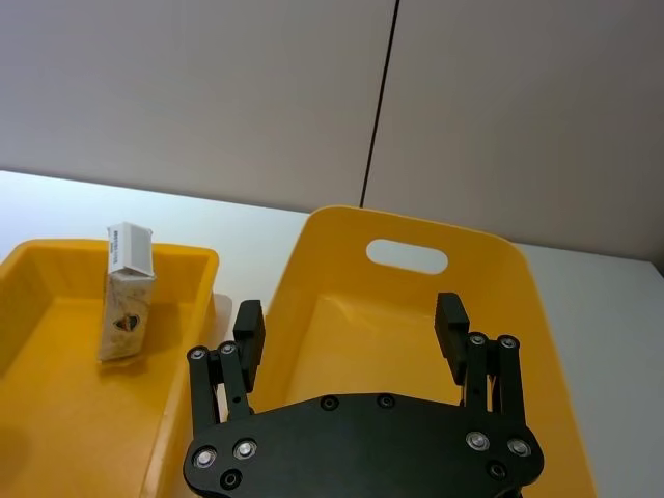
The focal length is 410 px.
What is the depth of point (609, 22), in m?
0.375
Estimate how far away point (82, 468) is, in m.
0.300
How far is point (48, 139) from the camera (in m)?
0.528
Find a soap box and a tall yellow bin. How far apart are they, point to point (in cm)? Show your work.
Soap box: at (130, 279), depth ≈ 31.1 cm
Tall yellow bin: at (349, 324), depth ≈ 43.1 cm
Offset across the image ≈ 18.1 cm
Depth offset = 43.1 − 31.1 = 12.0 cm
Total distance = √(offset across the image² + depth offset²) = √(18.1² + 12.0²) = 21.7 cm
